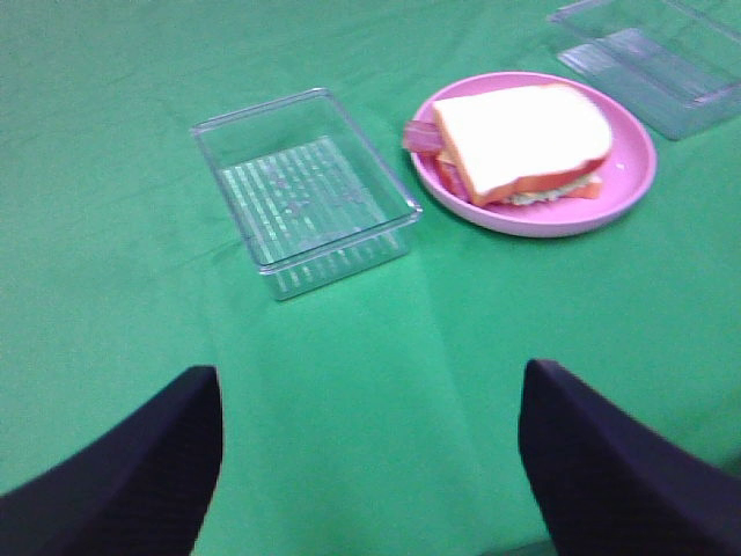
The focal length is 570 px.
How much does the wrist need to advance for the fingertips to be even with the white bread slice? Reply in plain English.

The axial distance from the jaws to the white bread slice is 382 millimetres.

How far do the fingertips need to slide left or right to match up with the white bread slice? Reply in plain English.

The off-center distance of the white bread slice from the gripper centerline is 145 millimetres to the right.

